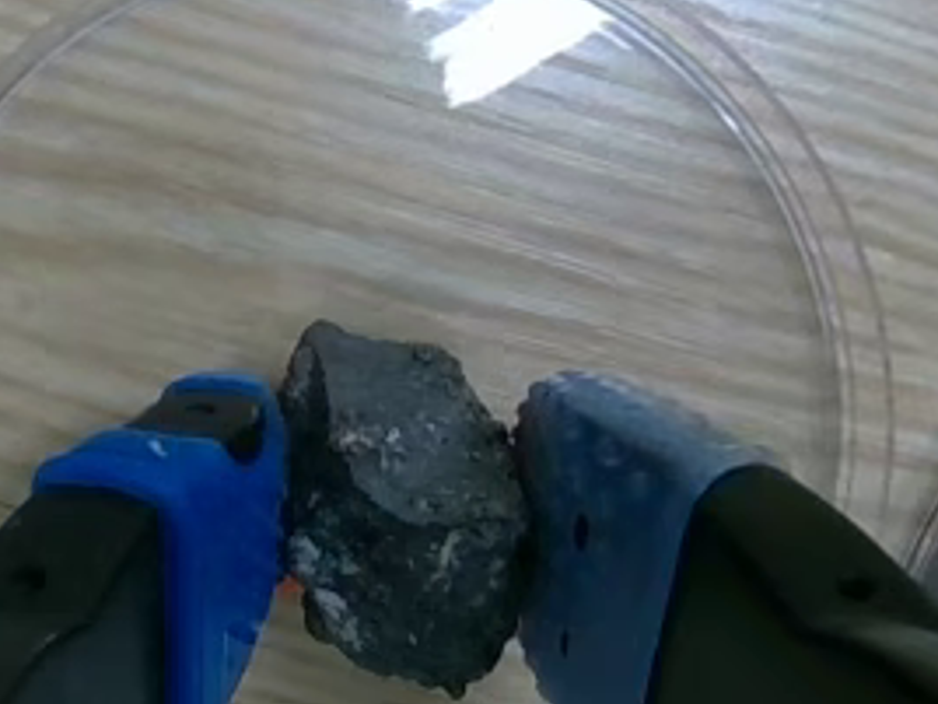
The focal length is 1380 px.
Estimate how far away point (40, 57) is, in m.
0.124
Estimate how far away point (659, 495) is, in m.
0.116
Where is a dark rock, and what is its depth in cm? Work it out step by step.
Location: (404, 502)
Edge pixels: (399, 344), (413, 680)
Apparent size = √((413 - 399)² + (680 - 344)²) = 336 px
Real size ≈ 3.4 cm
Depth = focal length · real size / apparent size = 1380 · 3.4 / 336 = 14.0 cm
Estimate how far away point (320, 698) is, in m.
0.134
